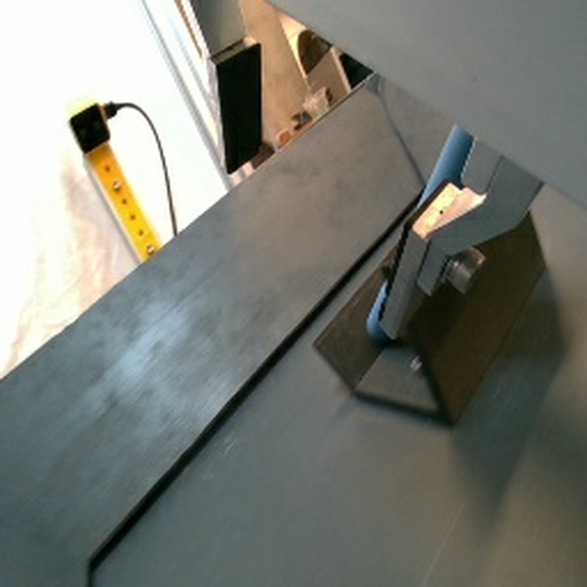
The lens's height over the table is 0.13 m.
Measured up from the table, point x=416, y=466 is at 0.00 m.
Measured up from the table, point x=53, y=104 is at 0.35 m.
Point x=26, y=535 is 0.05 m above the table.
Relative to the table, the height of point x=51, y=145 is 0.31 m.
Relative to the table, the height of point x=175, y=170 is 0.21 m.
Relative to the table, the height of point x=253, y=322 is 0.04 m.
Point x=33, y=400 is 0.11 m above the table.
